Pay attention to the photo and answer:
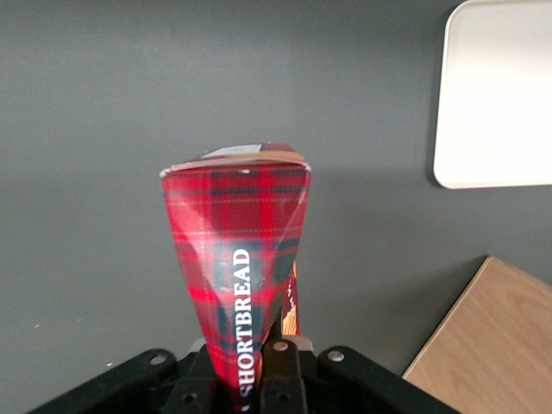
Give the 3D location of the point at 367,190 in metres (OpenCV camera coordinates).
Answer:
(0.145, -0.035, 0.544)

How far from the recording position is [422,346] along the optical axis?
0.632 m

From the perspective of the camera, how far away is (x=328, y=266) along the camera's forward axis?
1.915ft

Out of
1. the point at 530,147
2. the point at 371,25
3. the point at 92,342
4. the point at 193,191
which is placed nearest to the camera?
the point at 193,191

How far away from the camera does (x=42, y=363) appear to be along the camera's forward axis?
0.644 m

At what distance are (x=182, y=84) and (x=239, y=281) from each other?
0.470 m

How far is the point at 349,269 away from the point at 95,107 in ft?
1.596

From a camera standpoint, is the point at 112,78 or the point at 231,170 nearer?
the point at 231,170

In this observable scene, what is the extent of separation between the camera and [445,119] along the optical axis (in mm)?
510

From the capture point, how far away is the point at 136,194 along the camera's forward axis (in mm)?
546

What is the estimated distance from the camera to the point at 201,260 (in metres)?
0.097

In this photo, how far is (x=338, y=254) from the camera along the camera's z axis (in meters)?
0.578

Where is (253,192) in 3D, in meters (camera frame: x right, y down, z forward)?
(-0.007, -0.005, 0.096)

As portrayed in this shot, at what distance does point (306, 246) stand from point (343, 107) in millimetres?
233

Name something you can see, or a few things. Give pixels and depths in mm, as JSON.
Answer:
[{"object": "box", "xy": [239, 258], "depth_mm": 97}]

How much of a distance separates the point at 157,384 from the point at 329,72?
48.0cm

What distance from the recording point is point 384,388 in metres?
0.092

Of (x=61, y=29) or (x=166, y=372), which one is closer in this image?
(x=166, y=372)
